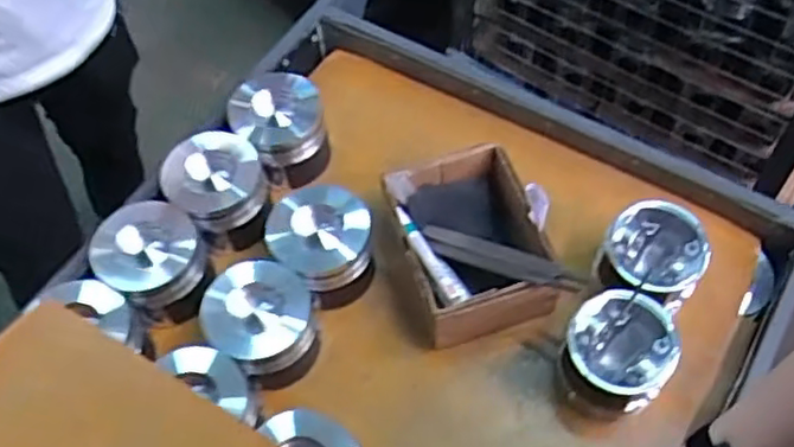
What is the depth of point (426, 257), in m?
0.921
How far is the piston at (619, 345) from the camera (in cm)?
83.4
